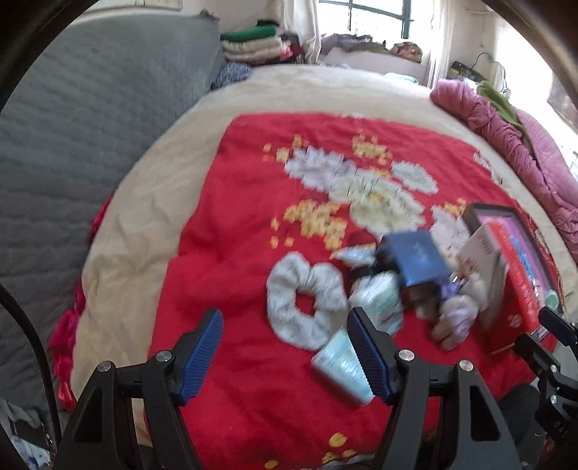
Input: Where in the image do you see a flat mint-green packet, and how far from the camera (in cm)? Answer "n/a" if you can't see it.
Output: (340,365), 19.2 centimetres
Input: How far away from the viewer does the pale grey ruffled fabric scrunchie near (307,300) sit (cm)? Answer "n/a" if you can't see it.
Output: 26.0 centimetres
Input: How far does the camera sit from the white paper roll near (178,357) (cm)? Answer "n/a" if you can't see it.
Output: n/a
